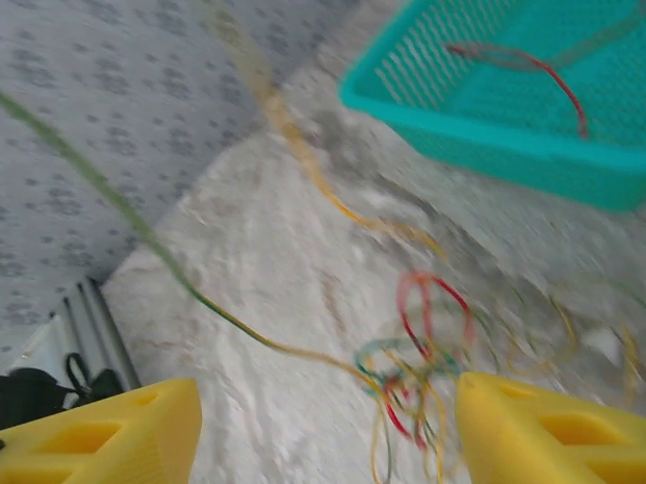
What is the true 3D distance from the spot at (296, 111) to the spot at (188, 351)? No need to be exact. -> Around 35 cm.
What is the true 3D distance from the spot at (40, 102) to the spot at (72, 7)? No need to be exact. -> Around 12 cm.
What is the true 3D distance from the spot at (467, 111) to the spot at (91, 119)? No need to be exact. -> Around 48 cm.
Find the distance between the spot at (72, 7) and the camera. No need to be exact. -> The spot at (72, 7) sits about 49 cm away.
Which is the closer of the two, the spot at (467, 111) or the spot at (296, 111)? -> Looks like the spot at (467, 111).
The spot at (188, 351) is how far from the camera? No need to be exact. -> Approximately 43 cm.
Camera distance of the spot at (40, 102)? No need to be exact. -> 50 cm or so.
